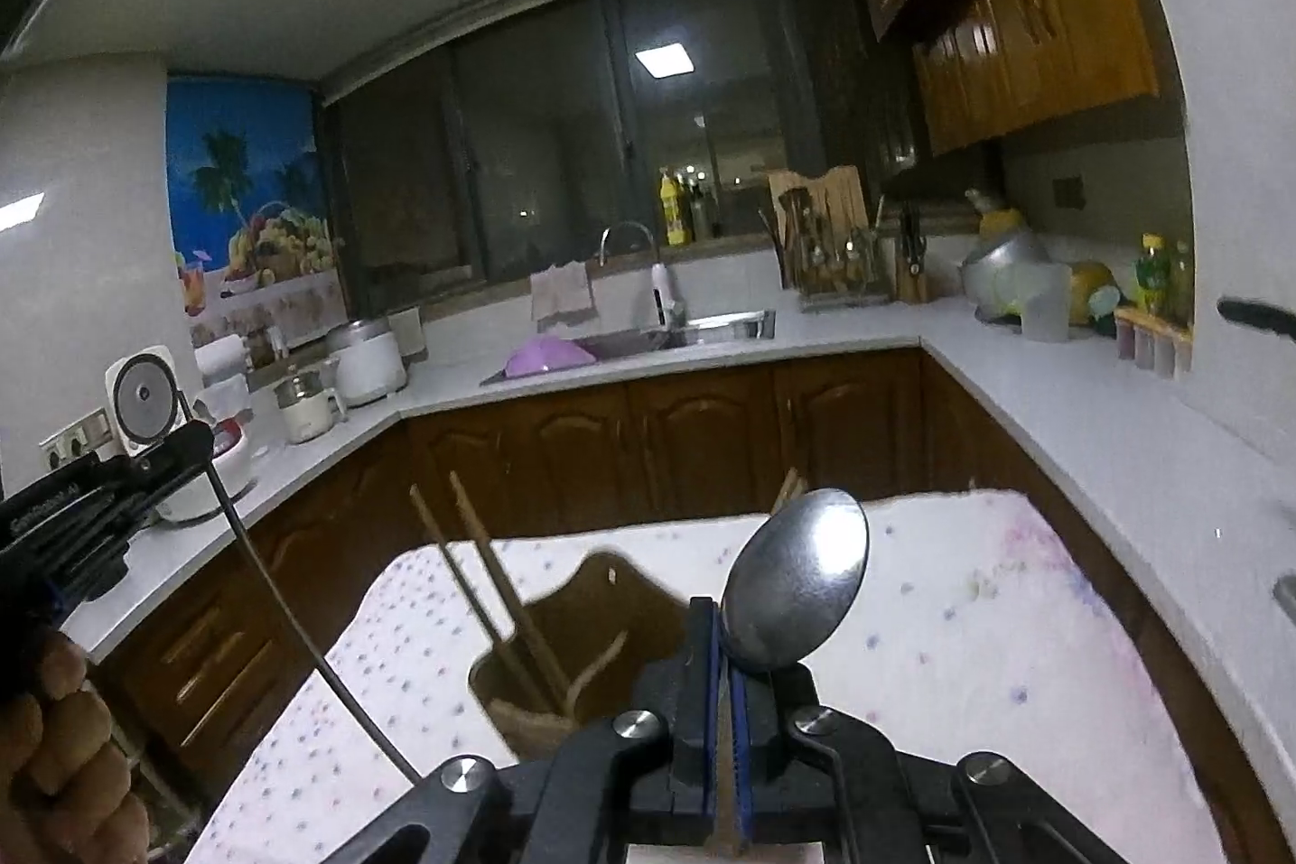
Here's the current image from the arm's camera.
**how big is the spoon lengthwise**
Somewhere around 3.6 centimetres.

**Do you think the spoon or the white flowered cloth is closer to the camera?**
The spoon is in front.

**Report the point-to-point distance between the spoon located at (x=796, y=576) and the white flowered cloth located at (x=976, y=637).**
Around 39.4 centimetres.

